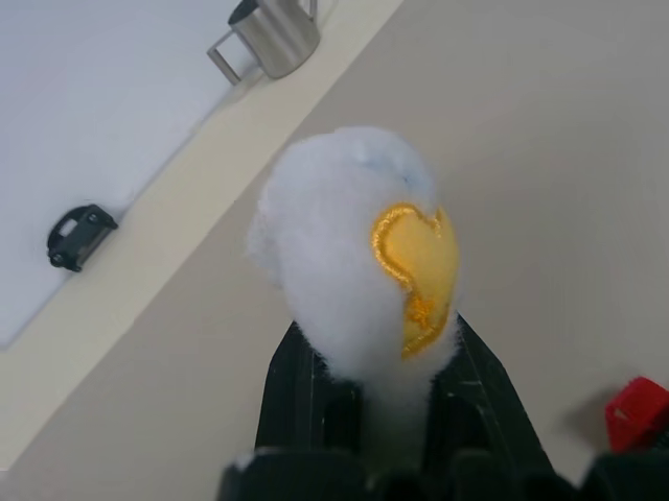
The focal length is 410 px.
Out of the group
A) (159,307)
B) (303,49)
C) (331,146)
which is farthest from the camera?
(303,49)

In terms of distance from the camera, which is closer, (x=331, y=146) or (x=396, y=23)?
(x=331, y=146)

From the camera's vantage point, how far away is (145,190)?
56.6cm

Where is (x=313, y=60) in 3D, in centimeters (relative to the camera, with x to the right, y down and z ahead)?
(-2.5, -22.9, 48.1)

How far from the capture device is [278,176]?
7.2 centimetres

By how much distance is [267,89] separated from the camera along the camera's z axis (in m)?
0.516

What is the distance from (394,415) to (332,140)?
0.048 m

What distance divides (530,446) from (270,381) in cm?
4.0

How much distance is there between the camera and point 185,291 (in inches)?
13.99

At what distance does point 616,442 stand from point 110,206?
2.209 feet

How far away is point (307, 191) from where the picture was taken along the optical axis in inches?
2.60

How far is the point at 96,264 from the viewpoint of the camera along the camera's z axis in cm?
51.1

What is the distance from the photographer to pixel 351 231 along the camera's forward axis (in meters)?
0.061

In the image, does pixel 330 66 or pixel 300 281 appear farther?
pixel 330 66

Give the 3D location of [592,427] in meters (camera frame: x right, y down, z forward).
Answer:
(0.088, 0.060, 0.138)

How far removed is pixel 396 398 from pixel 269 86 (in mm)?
522

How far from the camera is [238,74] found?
611 millimetres

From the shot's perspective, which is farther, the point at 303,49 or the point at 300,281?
the point at 303,49

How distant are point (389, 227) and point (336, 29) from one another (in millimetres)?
505

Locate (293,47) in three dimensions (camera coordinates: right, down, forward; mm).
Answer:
(-51, -258, 508)

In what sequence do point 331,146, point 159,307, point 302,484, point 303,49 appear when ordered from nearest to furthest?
1. point 302,484
2. point 331,146
3. point 159,307
4. point 303,49

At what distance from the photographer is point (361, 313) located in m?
0.060

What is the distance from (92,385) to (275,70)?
0.410 meters
